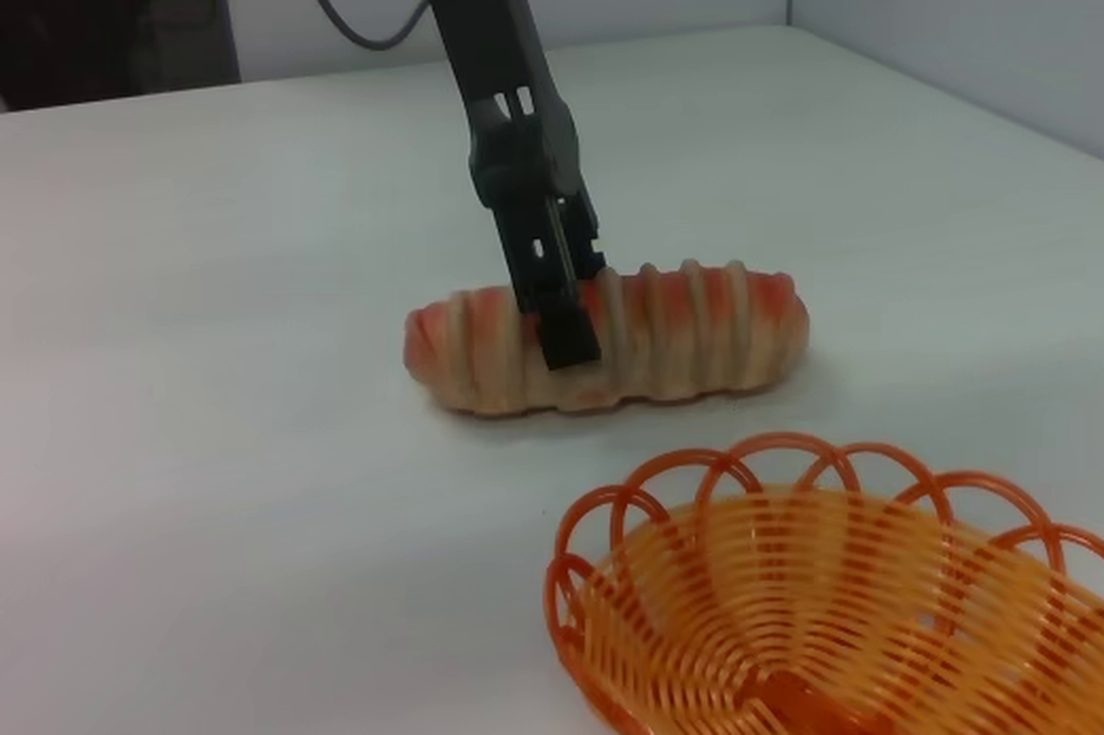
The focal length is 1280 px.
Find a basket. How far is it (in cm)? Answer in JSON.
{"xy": [789, 634], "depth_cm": 32.7}
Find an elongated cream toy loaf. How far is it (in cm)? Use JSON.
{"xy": [689, 333], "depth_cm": 44.8}
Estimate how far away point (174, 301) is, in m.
0.550
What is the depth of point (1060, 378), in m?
0.479
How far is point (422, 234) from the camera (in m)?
0.616
